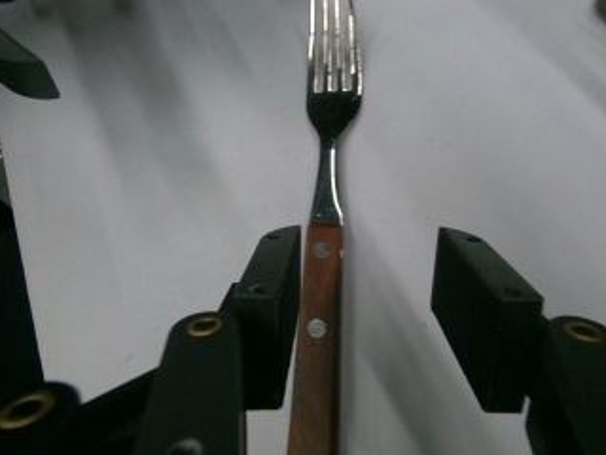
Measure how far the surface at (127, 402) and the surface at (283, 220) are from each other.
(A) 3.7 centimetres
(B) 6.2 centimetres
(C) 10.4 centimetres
(C) 10.4 centimetres
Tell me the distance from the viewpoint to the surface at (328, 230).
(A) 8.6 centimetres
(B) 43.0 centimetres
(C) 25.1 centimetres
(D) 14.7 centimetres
(D) 14.7 centimetres
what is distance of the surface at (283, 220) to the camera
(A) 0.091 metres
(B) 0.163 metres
(B) 0.163 metres
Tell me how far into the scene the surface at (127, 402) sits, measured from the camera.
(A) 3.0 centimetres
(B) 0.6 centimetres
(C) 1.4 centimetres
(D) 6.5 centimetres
(D) 6.5 centimetres
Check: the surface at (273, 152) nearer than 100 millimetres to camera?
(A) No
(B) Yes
(A) No
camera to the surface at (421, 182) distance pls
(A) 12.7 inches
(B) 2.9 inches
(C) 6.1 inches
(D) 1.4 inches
(C) 6.1 inches
